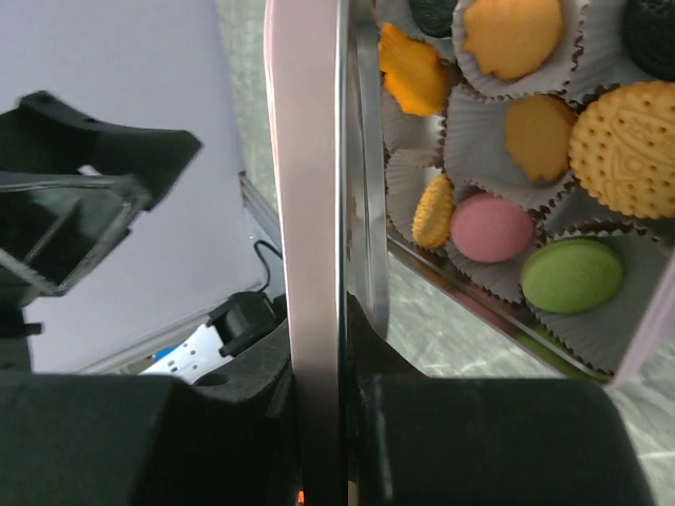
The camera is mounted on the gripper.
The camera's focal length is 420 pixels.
Question: Can you tell me whether pixel [88, 294] or pixel [429, 212] is closer to the camera?
(a) pixel [429, 212]
(b) pixel [88, 294]
Answer: (a) pixel [429, 212]

Question: Which one is more in the foreground, pixel [201, 132] or pixel [487, 176]?
(a) pixel [201, 132]
(b) pixel [487, 176]
Answer: (b) pixel [487, 176]

Question: Estimate the camera's range to pixel [490, 372].
(a) 14.2 centimeters
(b) 9.4 centimeters
(c) 21.6 centimeters
(d) 32.7 centimeters
Answer: (d) 32.7 centimeters

Question: Which is the more faraway one, pixel [49, 166] or pixel [178, 215]?
(a) pixel [49, 166]
(b) pixel [178, 215]
Answer: (b) pixel [178, 215]

